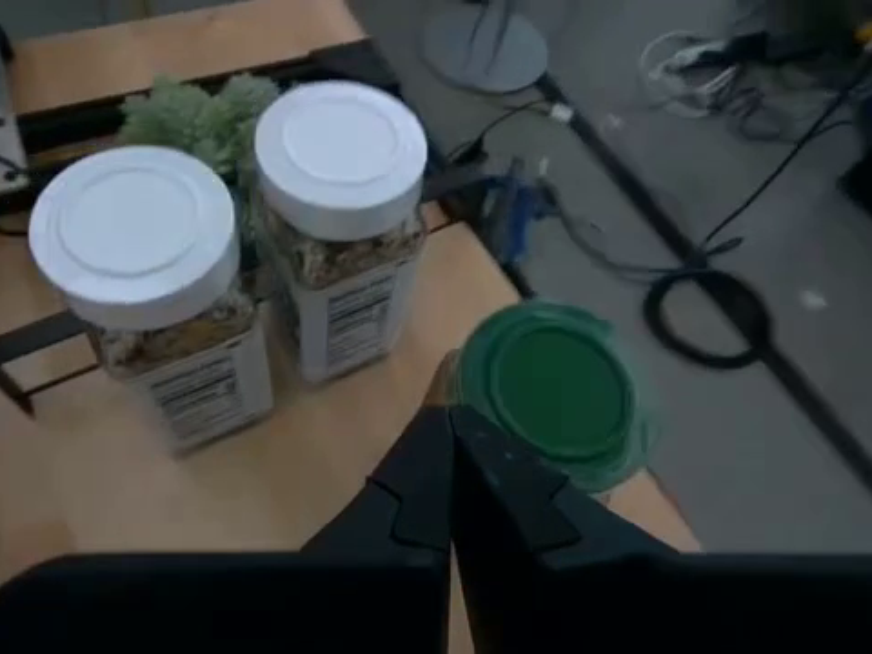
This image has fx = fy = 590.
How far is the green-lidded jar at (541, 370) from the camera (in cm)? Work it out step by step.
Actual size ≈ 4.2 cm
Endpoints: (478, 327), (647, 443)
Apparent size = √((647 - 478)² + (443 - 327)²) = 205 px
Distance = focal length × actual size / apparent size = 590 × 4.2 / 205 = 12.1 cm
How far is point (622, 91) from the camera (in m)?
1.79
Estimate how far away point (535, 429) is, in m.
0.12
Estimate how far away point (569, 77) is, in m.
1.80
